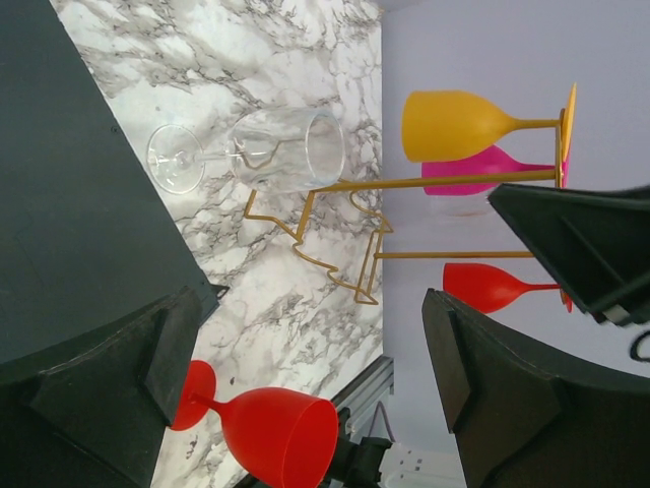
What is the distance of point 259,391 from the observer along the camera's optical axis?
375 millimetres

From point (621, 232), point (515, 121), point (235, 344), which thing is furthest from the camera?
point (235, 344)

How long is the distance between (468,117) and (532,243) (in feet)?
0.816

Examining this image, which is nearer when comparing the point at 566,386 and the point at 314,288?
the point at 566,386

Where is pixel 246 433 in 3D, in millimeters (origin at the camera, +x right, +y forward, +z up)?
(-71, 341, -159)

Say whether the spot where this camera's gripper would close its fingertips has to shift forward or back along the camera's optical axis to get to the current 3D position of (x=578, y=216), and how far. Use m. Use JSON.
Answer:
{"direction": "forward", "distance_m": 0.066}

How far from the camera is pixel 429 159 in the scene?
0.462 meters

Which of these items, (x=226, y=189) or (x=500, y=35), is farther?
(x=500, y=35)

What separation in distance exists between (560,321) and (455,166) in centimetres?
42.6

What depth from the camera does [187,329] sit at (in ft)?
0.458

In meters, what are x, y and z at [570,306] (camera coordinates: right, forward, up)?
(0.334, 0.545, -0.079)

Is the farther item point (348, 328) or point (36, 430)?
point (348, 328)

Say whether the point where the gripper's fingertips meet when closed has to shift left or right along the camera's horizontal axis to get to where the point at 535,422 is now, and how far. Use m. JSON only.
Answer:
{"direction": "right", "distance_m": 0.045}

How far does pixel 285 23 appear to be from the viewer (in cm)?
53.3

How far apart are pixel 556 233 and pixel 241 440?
29.4cm

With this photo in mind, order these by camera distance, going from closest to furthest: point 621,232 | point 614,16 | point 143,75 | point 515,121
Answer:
point 621,232, point 143,75, point 515,121, point 614,16

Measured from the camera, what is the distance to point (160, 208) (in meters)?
0.341

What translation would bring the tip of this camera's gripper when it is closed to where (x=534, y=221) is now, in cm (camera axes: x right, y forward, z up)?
(12.3, 7.4, 3.5)

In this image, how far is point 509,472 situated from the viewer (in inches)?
3.33

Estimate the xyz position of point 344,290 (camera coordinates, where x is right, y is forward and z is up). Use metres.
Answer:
(0.030, 0.723, -0.075)

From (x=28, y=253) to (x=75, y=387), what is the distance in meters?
0.234

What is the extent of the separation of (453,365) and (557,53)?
755 mm

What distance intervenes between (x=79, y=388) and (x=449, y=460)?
0.541 m

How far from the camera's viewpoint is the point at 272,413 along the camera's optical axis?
1.110 feet

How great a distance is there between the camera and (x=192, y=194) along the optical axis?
1.386 ft

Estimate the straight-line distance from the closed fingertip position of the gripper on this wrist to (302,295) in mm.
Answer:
466

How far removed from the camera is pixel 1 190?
0.801 feet
